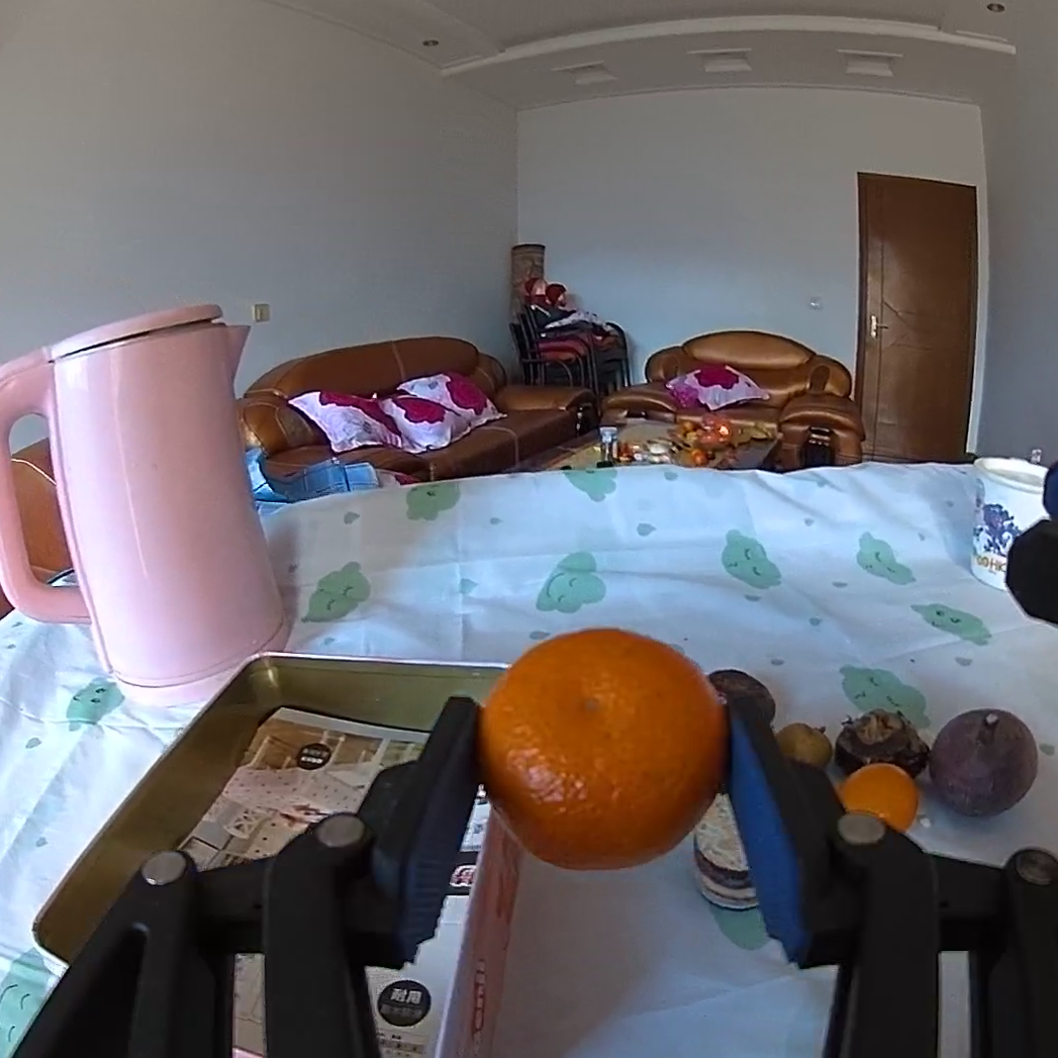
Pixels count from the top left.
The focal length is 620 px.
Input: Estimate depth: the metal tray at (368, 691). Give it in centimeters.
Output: about 29 cm
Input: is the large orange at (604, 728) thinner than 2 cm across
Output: no
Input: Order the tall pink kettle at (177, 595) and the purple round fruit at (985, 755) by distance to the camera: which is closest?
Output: the purple round fruit
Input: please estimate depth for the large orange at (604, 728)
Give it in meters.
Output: about 0.10 m
